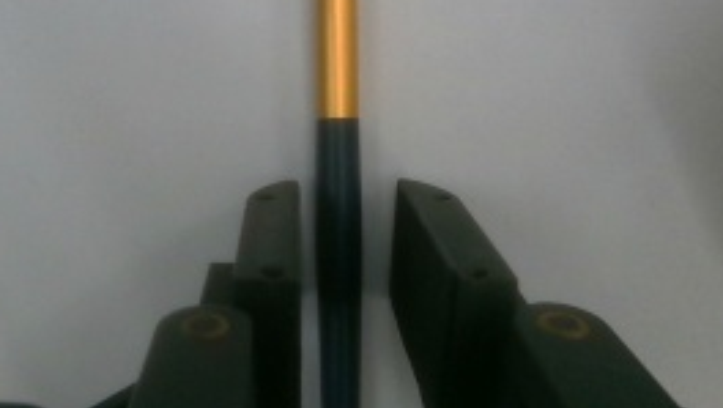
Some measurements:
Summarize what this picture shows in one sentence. Two dark gripper fingers sit on either side of a thin rod, part gold and part dark, against a plain pale grey surface.
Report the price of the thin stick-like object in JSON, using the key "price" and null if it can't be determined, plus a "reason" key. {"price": null, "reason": "The photo doesn't show what the object cost."}
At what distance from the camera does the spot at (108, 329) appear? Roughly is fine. 111 mm
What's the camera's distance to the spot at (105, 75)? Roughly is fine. 105 mm
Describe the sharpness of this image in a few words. Soft and slightly blurry.
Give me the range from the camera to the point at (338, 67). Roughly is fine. 88 mm
